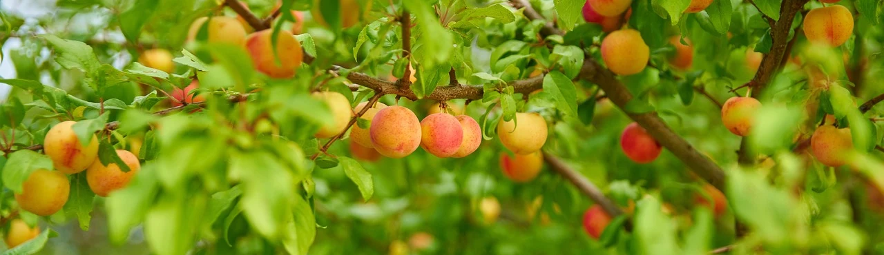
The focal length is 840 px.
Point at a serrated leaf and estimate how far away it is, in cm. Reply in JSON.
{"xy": [79, 200], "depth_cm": 63.1}
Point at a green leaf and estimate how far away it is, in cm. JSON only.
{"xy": [264, 191], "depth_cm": 39.4}
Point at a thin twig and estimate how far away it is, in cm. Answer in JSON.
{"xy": [349, 125], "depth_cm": 59.0}
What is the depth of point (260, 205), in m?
0.39
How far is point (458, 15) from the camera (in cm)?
58.4
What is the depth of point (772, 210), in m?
0.40
